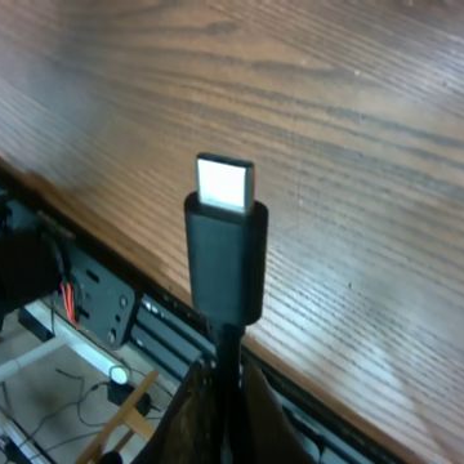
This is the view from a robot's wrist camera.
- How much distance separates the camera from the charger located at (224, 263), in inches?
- 3.1 in
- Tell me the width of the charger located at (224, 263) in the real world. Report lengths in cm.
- 1.5 cm
